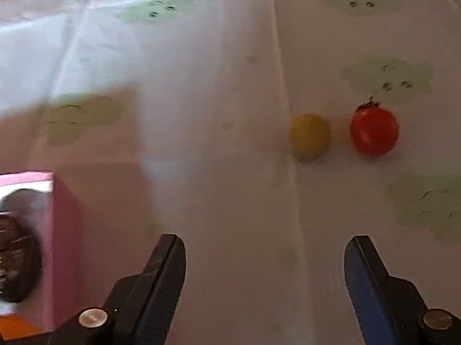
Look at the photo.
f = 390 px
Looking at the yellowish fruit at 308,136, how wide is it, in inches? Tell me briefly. The physical width of the yellowish fruit at 308,136 comes out to 1 in.
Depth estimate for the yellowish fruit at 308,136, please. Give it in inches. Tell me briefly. Measured from the camera, the yellowish fruit at 308,136 is 8 in away.
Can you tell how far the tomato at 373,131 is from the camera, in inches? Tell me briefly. The distance between the lens and the tomato at 373,131 is 8 in.
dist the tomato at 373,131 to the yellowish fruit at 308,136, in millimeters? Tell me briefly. Straight-line distance, the tomato at 373,131 to the yellowish fruit at 308,136: 36 mm.
